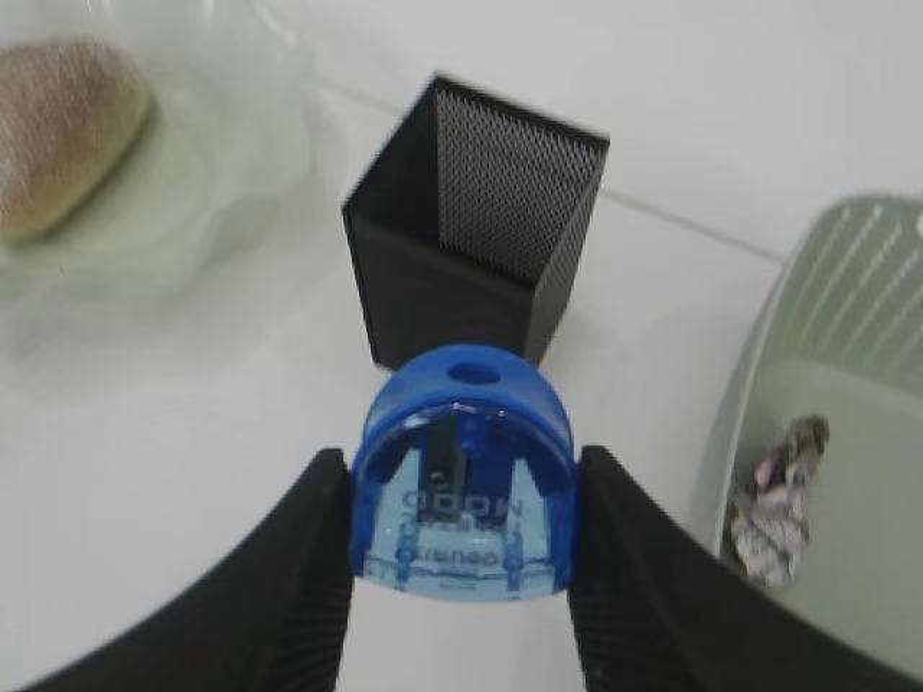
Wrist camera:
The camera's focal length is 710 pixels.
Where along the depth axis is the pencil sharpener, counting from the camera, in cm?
10.9 centimeters
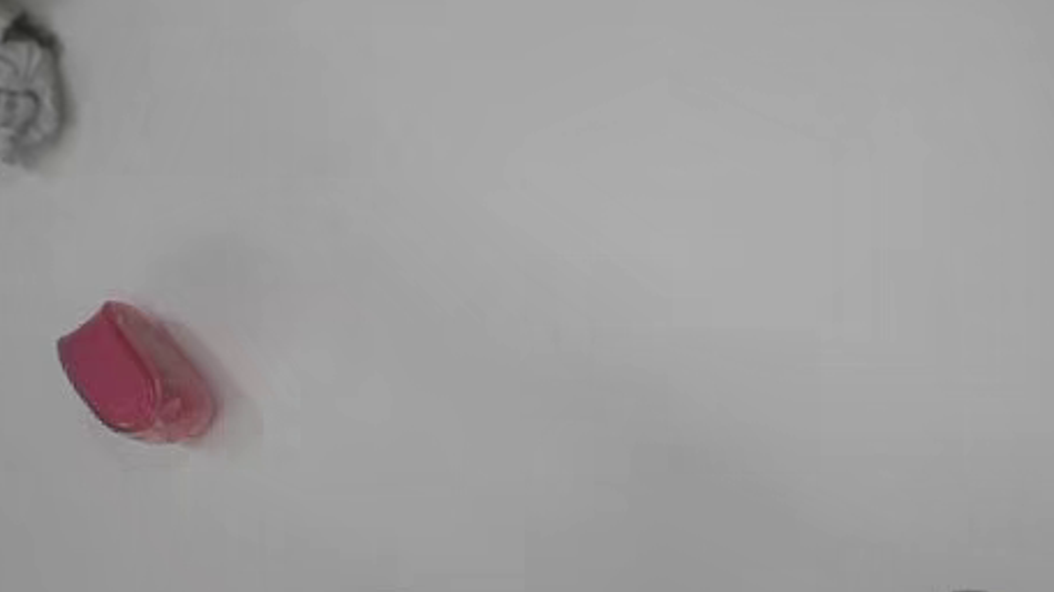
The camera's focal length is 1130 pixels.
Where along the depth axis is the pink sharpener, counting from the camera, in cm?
29.2 centimeters
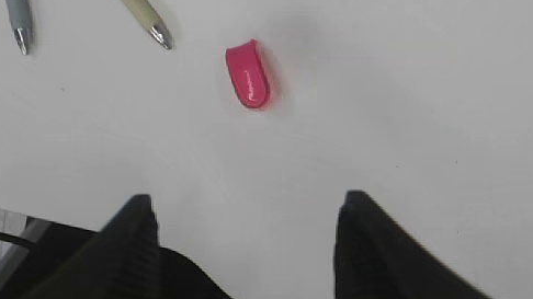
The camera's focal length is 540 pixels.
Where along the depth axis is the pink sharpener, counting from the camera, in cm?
28.6 centimeters
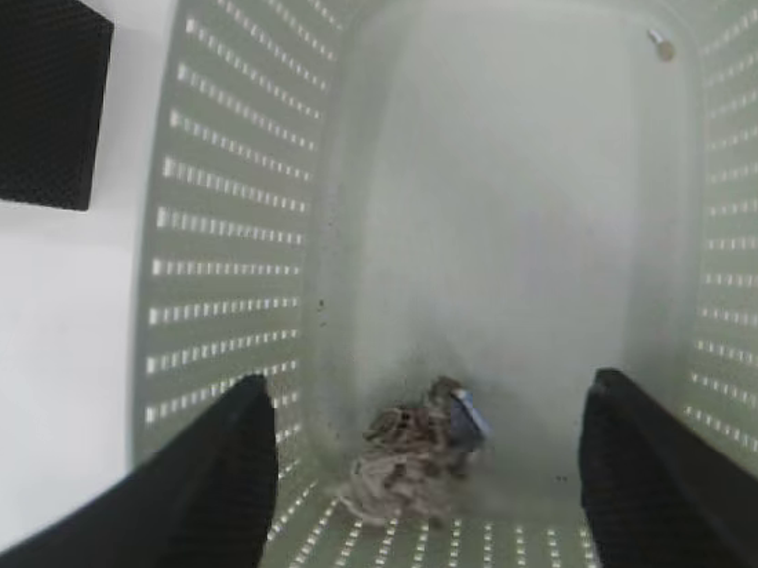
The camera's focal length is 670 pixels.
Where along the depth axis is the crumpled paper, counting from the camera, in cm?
22.1 centimeters
